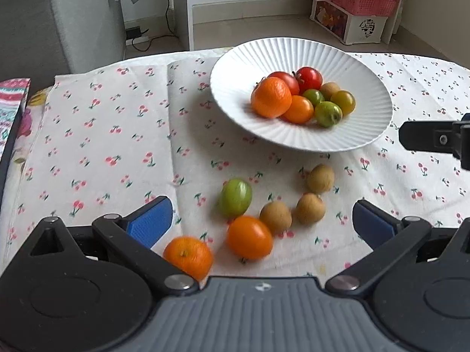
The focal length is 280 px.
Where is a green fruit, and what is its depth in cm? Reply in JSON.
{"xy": [235, 198], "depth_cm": 22.8}
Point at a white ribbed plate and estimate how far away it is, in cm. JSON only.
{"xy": [233, 74], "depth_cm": 32.6}
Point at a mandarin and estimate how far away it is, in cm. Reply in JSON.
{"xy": [188, 257], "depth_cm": 18.3}
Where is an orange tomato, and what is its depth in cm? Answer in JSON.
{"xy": [249, 237], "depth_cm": 20.1}
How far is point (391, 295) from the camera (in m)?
0.05
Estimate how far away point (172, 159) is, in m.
0.28
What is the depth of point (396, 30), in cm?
123.7
